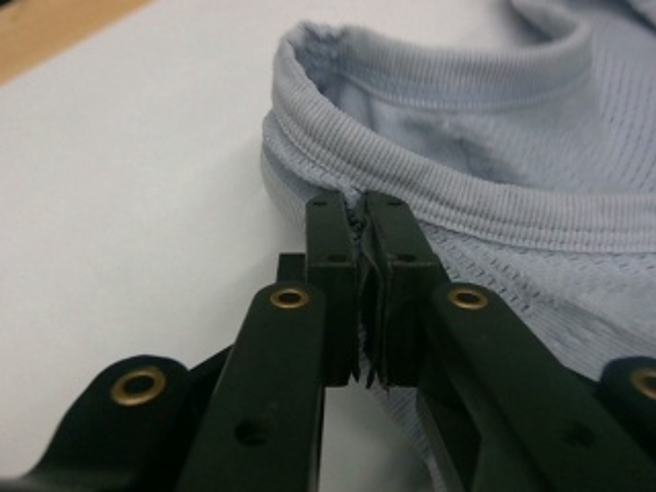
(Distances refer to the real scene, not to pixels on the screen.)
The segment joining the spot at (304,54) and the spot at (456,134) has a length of 5.5 centimetres.
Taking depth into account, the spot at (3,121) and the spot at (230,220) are 11.6 centimetres apart.
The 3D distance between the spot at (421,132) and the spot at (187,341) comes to 9.9 centimetres.
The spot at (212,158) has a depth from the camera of 16.3 centimetres.
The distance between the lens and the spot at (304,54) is 13.7 centimetres.
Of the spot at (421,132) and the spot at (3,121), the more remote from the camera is the spot at (3,121).
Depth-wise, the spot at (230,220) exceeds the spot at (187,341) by 2.0 centimetres.
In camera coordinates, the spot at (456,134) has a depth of 14.5 centimetres.
